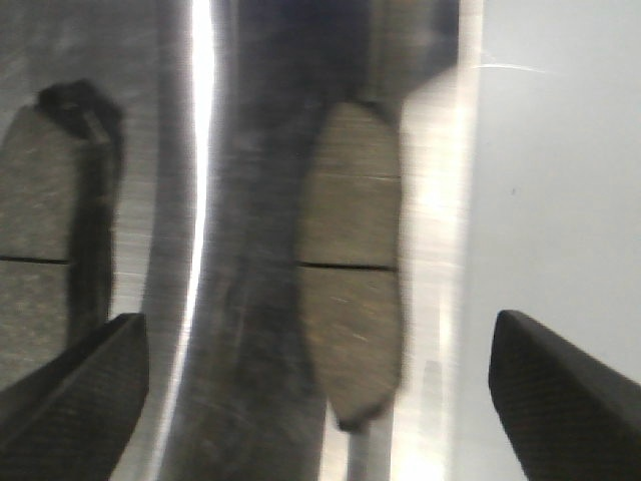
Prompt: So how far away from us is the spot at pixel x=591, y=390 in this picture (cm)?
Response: ~7.7 centimeters

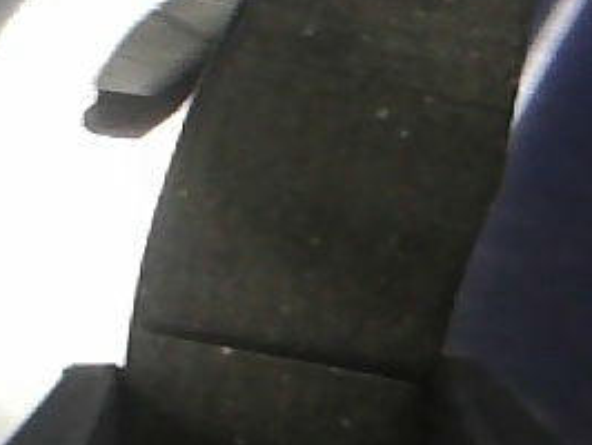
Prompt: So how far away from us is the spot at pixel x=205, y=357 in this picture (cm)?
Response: ~12.1 centimeters

